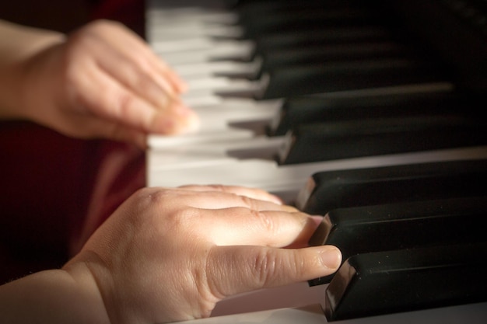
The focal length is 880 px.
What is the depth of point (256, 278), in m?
0.265
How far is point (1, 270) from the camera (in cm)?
35.5
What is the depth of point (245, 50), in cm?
42.3
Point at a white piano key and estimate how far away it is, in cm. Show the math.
Location: (213, 152)
Endpoints: (151, 160), (282, 143)
Apparent size = √((282 − 151)² + (160 − 143)²) = 132 px
Actual size ≈ 5.1 cm
Distance = focal length × actual size ÷ apparent size = 880 × 5.1 ÷ 132 = 34.0 cm
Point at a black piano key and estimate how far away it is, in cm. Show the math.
Location: (365, 107)
Endpoints: (276, 115), (475, 104)
Apparent size = √((475 − 276)² + (115 − 104)²) = 199 px
Actual size ≈ 7.7 cm
Distance = focal length × actual size ÷ apparent size = 880 × 7.7 ÷ 199 = 34.1 cm
